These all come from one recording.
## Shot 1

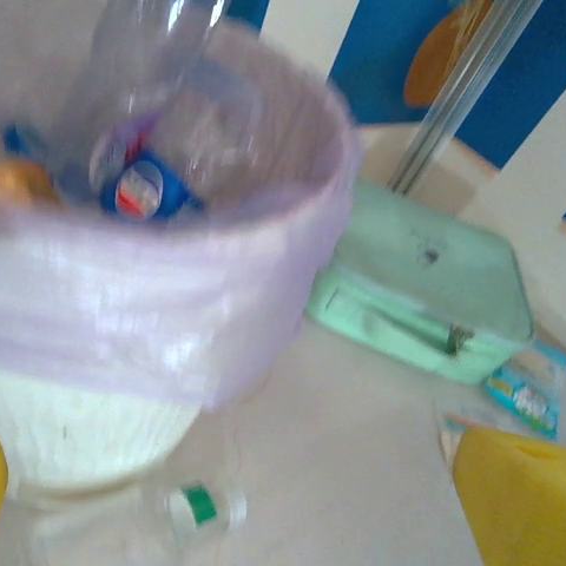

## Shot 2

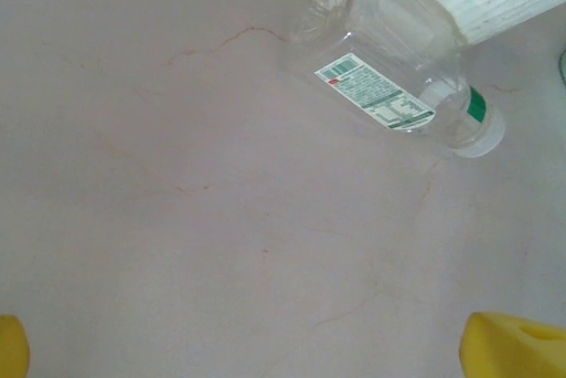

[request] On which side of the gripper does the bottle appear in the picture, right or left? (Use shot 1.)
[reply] left
